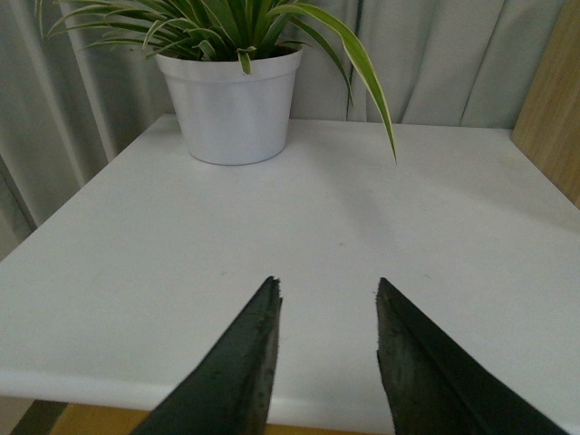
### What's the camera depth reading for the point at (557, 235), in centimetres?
37 cm.

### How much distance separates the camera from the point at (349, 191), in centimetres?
43 cm.

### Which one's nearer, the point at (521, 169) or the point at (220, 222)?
The point at (220, 222).

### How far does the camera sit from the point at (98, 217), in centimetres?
38 cm.

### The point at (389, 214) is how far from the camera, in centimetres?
39 cm.

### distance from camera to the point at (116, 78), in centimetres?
56 cm.

